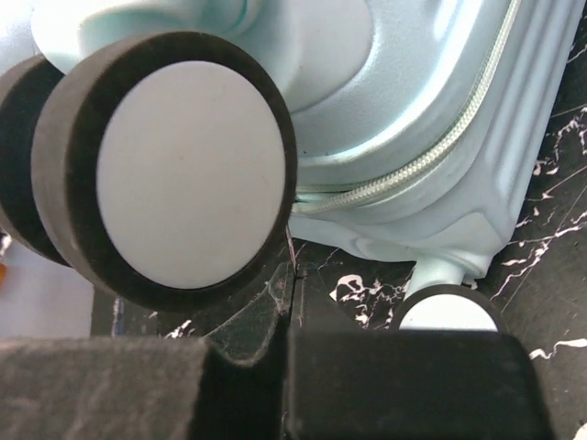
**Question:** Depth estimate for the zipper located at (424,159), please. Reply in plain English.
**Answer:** Approximately 0.127 m.

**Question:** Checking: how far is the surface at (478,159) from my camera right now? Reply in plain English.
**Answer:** The camera is 0.149 m from the surface at (478,159).

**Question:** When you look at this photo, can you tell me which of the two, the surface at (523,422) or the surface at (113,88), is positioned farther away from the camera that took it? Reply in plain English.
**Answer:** The surface at (113,88) lies farther out.

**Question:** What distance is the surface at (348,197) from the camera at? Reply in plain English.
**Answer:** Approximately 0.143 m.

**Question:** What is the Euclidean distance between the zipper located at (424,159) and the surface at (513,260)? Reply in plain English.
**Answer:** Around 0.124 m, point to point.

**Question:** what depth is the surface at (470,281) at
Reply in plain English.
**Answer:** Around 0.221 m.

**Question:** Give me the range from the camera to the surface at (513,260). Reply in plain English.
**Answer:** It's about 0.213 m away.

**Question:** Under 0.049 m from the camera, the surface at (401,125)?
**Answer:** no

